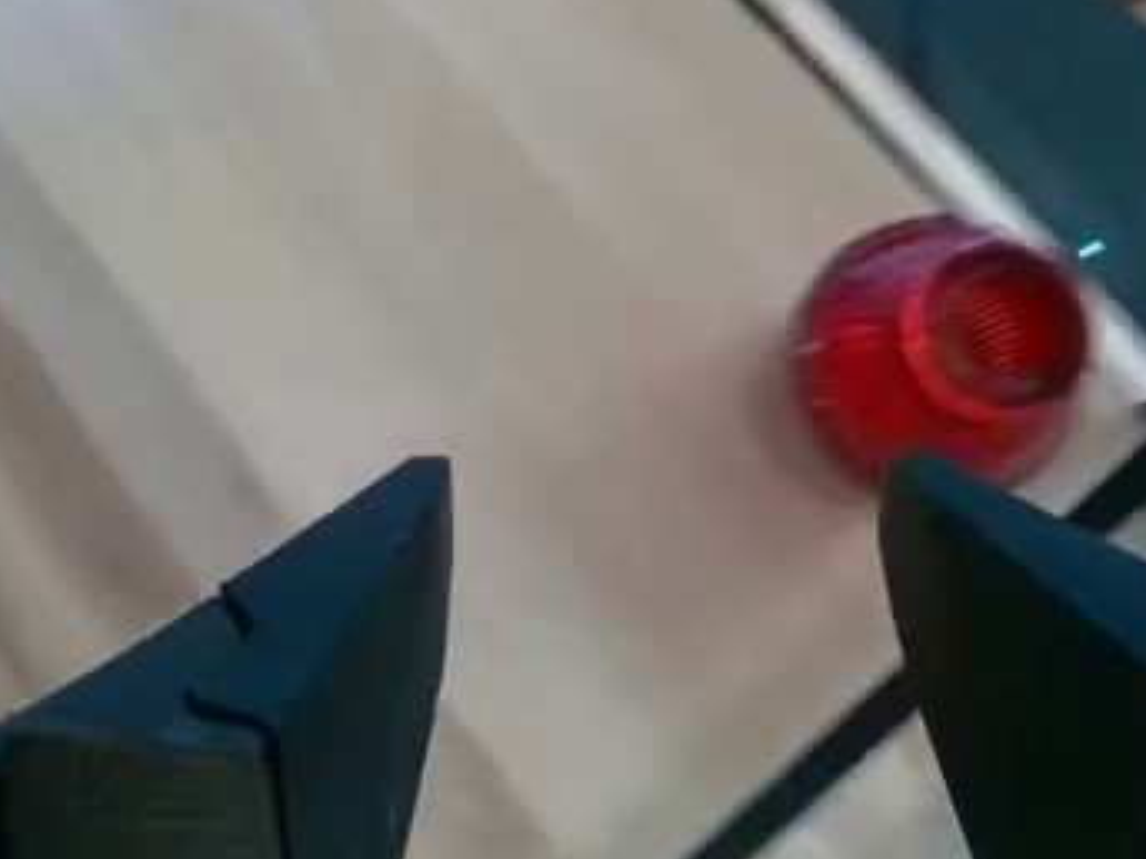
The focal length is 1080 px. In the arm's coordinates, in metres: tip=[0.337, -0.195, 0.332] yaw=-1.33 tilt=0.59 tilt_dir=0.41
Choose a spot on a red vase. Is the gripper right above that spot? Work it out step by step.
Red vase: pixel (941, 314)
Where the gripper would land: (684, 539)
Offset right in the image ≈ 0.046 m
Offset up in the image ≈ 0.036 m
Image right, in the arm's axes = (cos(yaw), sin(yaw)) = (cos(-1.33), sin(-1.33)) = (0.238, -0.971)
Image up, in the arm's axes = (-sin(yaw), cos(yaw)) = (0.971, 0.238)
Move = offset right × image right + offset up × image up = 0.046 × (0.238, -0.971) + 0.036 × (0.971, 0.238) = (0.046, -0.036) m
Target = tip + move = (0.337, -0.195) + (0.046, -0.036) = (0.383, -0.231) m
Distance to move = √(0.046² + (-0.036)²) = 0.058 m
Lined up (within 0.02 m)? 0.058 ≥ 0.02, so no
